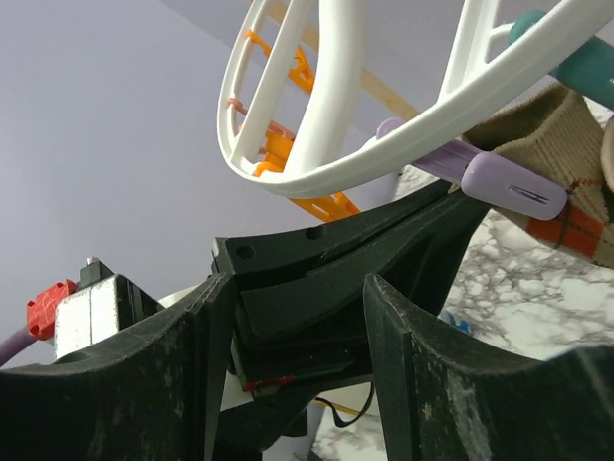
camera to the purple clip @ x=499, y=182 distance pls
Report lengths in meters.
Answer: The depth is 0.147 m.
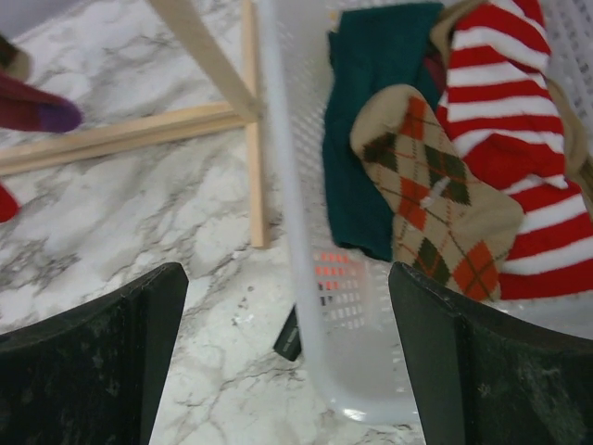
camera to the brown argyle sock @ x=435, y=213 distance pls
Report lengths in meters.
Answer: The depth is 0.277 m.
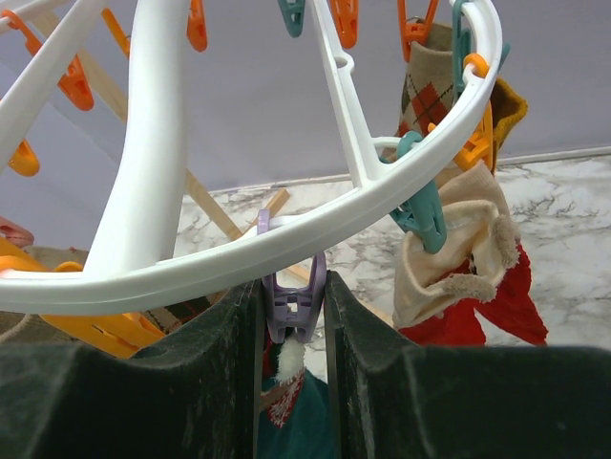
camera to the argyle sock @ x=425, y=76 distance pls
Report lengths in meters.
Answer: The depth is 0.293 m.
